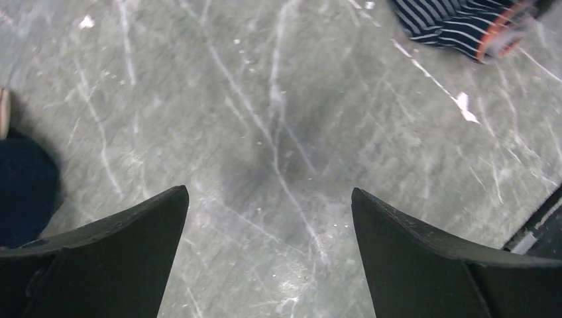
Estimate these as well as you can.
Where does the cloth @ (x=28, y=167) sit laterally compared with the fingertips, in m? Roughly is fine. Tell me briefly. -> About 0.20 metres to the left.
Where does the striped underwear sit laterally compared with the fingertips, in m? Roughly is fine. Tell me briefly. -> About 0.16 metres to the right.
Is the gripper going to be short of the cloth @ (x=28, y=167) even after moving 0.1 metres in the direction it points? Reply YES or NO. -> NO
Suppose you drive the end effector forward by 0.1 metres. Would you still come up short of the striped underwear? Reply YES or NO. -> YES
